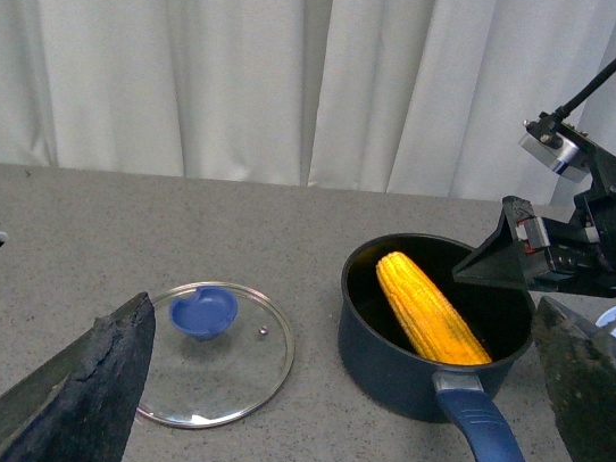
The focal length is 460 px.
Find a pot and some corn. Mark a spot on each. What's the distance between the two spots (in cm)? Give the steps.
Pot: pixel (421, 389), depth ≈ 35.5 cm
Corn: pixel (441, 338), depth ≈ 38.1 cm
Offset across the image ≈ 4.2 cm
Depth offset = 38.1 − 35.5 = 2.6 cm
Straight-line distance = √(offset across the image² + depth offset²) = √(4.2² + 2.6²) = 4.9 cm
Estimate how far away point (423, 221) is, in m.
0.664
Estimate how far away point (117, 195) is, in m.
0.667
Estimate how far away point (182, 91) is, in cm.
65.7
